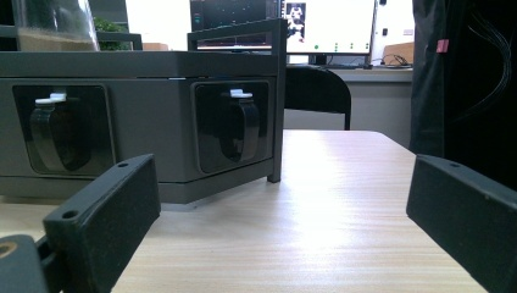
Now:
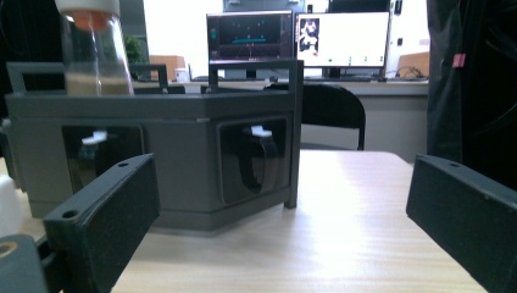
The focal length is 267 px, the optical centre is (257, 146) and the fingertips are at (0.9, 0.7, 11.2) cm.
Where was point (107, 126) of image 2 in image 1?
[66, 86]
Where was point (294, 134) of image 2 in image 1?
[277, 102]
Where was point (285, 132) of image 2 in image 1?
[268, 98]
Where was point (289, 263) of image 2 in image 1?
[271, 233]
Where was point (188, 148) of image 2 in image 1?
[159, 110]
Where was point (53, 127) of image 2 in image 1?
[3, 89]
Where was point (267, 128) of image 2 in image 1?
[247, 91]
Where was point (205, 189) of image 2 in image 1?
[179, 156]
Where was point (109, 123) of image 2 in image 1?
[68, 83]
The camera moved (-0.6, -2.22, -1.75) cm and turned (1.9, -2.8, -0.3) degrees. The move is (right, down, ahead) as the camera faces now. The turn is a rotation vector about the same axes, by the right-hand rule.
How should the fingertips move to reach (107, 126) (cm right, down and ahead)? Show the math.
Same point in image 1: (66, 86)
Lens distortion: small
Without the rotation = (66, 86) rotated by (-1.9, 2.8, 0.3) degrees = (87, 96)
Shift in y = 96 - 126 = -30 px
Pixels from centre = 96 - 146 = -50 px
Depth = (focal length × move down - pixels from centre × move ahead) / shift = (267 × (-2.22) - (-50) × (-1.75)) / (-30) = (-592.74 - 87.5) / (-30) = -680.24 / (-30) = 22.7 cm
Right of the camera = (x - centre x) × depth / focal length = (107 - 257) × 22.7 / 267 = -12.8 cm
Down from the camera = (y - centre y) × depth / focal length = (126 - 146) × 22.7 / 267 = -1.7 cm
From the fingertips = (right, down, depth) - fingertips = (-12.8, -1.7, 22.7) - (0.9, 0.7, 11.2) = (-13.7, -2.4, 11.5) cm
If I closed now, would that point be between the fingertips? no
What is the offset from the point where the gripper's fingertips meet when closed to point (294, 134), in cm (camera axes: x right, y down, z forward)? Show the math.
Same point in image 1: (277, 102)
Lens distortion: small
Without the rotation = (277, 102) rotated by (-1.9, 2.8, 0.3) degrees = (290, 111)
Shift in y = 111 - 134 = -23 px
Pixels from centre = 111 - 146 = -35 px
Depth = (focal length × move down - pixels from centre × move ahead) / shift = (267 × (-2.22) - (-35) × (-1.75)) / (-23) = (-592.74 - 61.25) / (-23) = -653.99 / (-23) = 28.4 cm
Right of the camera = (x - centre x) × depth / focal length = (294 - 257) × 28.4 / 267 = 3.9 cm
Down from the camera = (y - centre y) × depth / focal length = (134 - 146) × 28.4 / 267 = -1.3 cm
From the fingertips = (right, down, depth) - fingertips = (3.9, -1.3, 28.4) - (0.9, 0.7, 11.2) = (3.0, -2.0, 17.2) cm
If I closed now, would that point be between the fingertips? no
